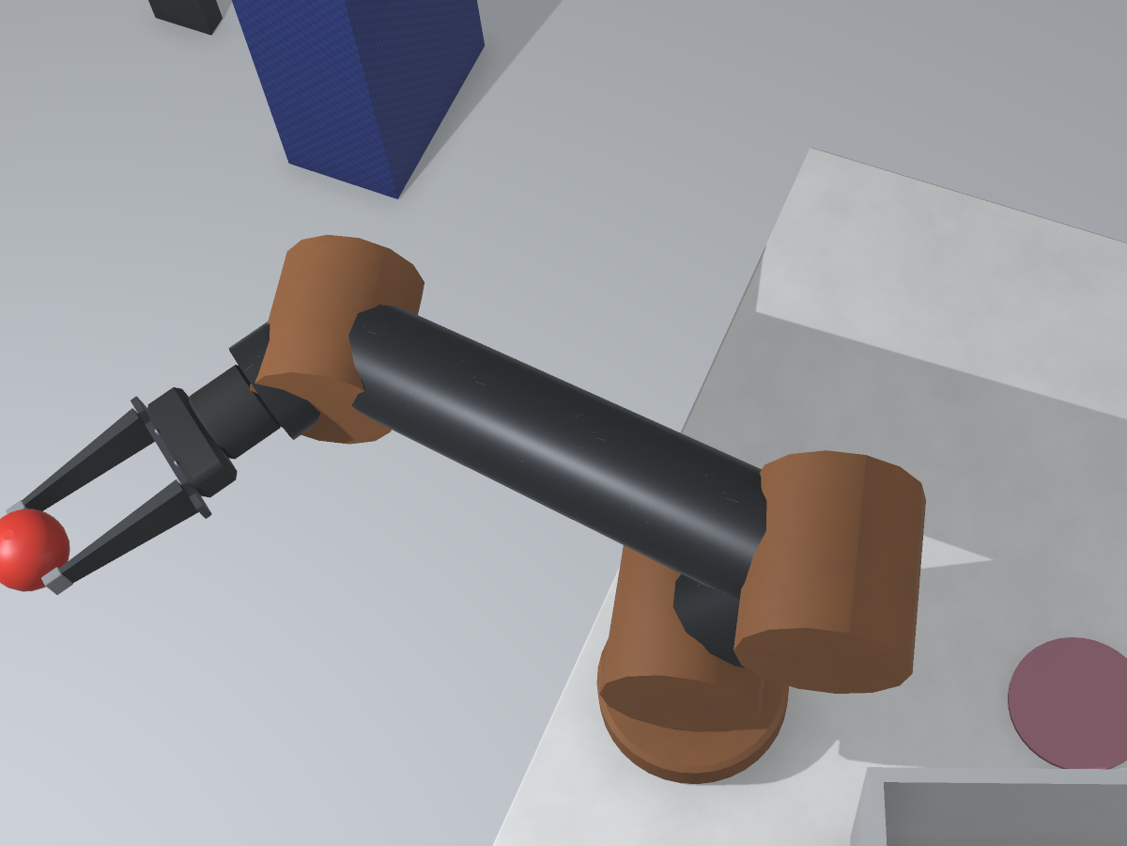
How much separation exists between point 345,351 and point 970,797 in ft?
1.734

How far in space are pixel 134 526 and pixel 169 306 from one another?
1.138 metres

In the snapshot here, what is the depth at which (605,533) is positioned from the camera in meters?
1.205

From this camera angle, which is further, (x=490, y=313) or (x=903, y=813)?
(x=490, y=313)

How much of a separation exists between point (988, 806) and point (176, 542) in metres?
1.295

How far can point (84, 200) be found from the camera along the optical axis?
249.9 centimetres

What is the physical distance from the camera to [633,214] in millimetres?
2420

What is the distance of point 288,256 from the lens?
136.3cm

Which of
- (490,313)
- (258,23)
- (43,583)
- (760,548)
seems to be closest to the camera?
(760,548)

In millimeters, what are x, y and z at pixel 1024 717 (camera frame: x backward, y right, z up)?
(-1342, 341, -218)

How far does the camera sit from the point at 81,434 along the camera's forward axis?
2325 millimetres

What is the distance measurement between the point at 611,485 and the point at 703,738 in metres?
0.249

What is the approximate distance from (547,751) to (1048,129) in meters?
1.416

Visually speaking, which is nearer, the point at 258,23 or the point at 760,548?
the point at 760,548

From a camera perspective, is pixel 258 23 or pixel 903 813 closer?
pixel 903 813

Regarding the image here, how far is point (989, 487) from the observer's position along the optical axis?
143.6 cm

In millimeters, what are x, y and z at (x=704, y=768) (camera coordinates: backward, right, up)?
(-1312, 102, -250)

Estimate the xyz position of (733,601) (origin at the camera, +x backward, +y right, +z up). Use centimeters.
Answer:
(-114.8, 10.8, -11.3)

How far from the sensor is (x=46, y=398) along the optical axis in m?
2.355

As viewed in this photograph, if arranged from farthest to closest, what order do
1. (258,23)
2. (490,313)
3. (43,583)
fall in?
(490,313) > (258,23) > (43,583)

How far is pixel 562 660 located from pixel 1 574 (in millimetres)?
933

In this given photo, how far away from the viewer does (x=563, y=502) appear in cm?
120.9

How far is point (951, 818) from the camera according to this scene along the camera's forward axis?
122.7 cm
